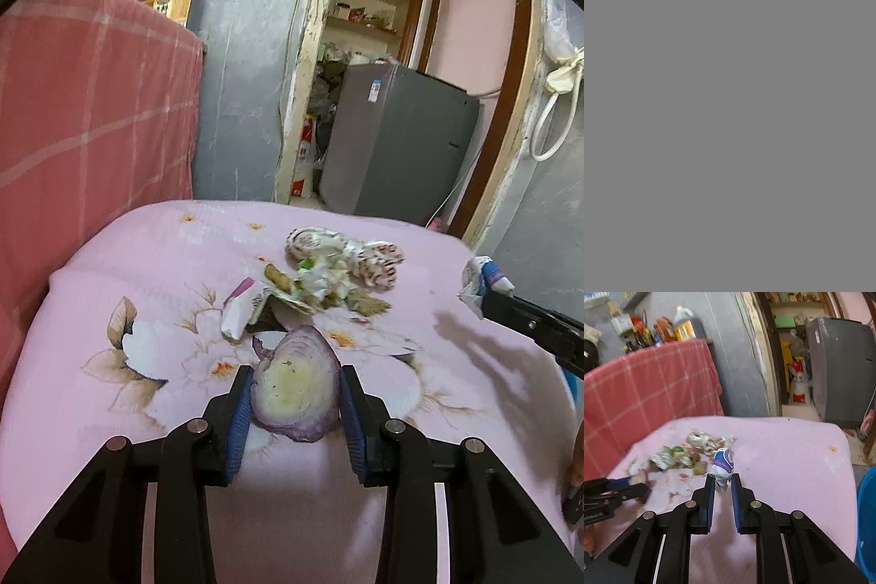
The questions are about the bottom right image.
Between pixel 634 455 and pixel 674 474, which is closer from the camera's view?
pixel 674 474

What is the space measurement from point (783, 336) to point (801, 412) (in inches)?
34.02

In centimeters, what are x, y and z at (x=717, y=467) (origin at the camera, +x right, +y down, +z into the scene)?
(-1.0, 2.5, 11.4)

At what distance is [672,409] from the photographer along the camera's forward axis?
419mm

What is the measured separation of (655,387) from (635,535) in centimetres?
39.4

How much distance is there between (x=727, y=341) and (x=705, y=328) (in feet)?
0.45

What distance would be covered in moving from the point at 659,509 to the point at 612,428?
0.26 m

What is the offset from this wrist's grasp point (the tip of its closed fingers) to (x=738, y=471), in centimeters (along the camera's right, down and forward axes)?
(1.9, 0.3, 4.5)

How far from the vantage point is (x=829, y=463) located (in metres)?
0.14

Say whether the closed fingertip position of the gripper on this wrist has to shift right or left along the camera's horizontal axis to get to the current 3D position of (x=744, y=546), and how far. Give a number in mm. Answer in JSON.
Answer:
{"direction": "right", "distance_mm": 22}

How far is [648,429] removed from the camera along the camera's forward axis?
35.2 centimetres

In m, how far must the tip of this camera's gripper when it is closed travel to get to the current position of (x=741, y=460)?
0.07

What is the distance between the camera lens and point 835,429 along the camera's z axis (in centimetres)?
19.8

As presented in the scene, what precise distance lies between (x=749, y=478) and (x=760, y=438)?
84 mm

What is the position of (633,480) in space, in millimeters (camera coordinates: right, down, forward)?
(-146, 64, 167)

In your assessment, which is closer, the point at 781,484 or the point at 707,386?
the point at 781,484

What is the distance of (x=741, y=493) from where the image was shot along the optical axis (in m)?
0.09

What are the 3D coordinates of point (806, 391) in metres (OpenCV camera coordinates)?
(0.834, -0.509, 1.267)

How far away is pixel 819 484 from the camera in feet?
0.41

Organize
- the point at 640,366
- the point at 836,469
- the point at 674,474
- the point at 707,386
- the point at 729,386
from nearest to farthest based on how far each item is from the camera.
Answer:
the point at 836,469, the point at 674,474, the point at 640,366, the point at 707,386, the point at 729,386

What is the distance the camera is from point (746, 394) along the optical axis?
672 mm

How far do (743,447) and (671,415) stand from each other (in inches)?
12.19

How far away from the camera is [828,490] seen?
0.11 m

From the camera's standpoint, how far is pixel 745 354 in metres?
0.54

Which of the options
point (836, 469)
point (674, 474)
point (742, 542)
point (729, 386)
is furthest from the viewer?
point (729, 386)

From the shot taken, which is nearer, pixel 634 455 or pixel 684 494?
pixel 684 494

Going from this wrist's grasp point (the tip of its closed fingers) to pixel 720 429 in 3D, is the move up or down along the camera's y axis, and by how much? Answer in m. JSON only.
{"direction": "up", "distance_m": 0.056}
